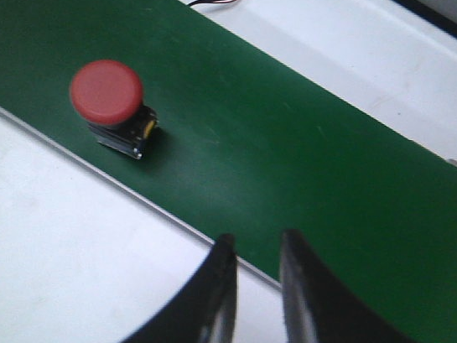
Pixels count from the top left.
<question>Does the red button near (106, 88) lie on the left-hand or right-hand side of the gripper?</question>
<answer>left</answer>
<question>how far do I still have to push forward to be even with the red button near (106, 88)
Use millimetres. Roughly is fine. Just the number.</question>
<answer>121</answer>
<question>Which direction along the image's vertical axis must the gripper shift to point at the red button near (106, 88)?</question>
<answer>up</answer>
